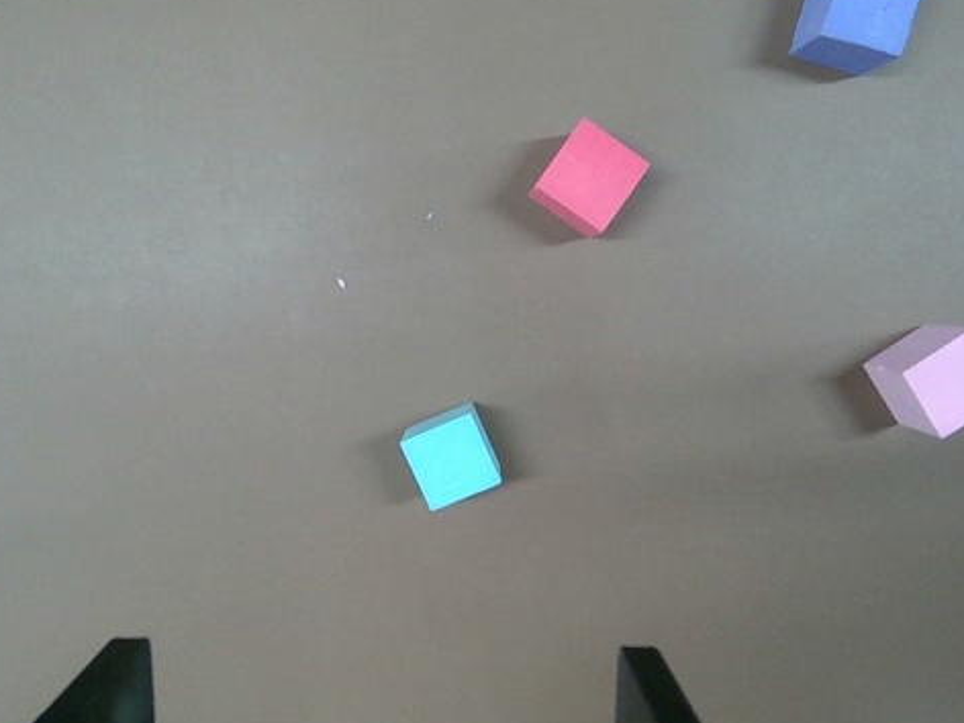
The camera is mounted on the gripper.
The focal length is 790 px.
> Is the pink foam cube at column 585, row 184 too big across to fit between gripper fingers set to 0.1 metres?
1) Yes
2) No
2) No
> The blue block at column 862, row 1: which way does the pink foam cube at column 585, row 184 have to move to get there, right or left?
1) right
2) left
1) right
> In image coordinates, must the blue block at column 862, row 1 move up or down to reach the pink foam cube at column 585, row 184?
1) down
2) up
1) down
